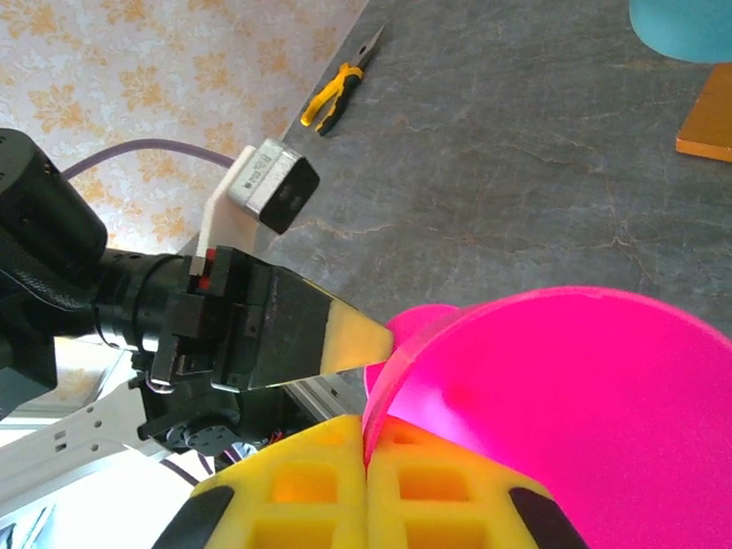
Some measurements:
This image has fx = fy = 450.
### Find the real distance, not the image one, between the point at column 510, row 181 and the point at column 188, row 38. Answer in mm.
Roughly 437 millimeters

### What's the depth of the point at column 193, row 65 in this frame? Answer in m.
Roughly 0.57 meters

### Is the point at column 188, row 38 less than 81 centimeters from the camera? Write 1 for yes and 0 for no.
1

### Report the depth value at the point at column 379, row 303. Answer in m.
Roughly 0.46 meters

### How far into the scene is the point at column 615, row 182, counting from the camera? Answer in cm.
Roughly 37 centimeters

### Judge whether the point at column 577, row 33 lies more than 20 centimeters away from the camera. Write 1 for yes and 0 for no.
1

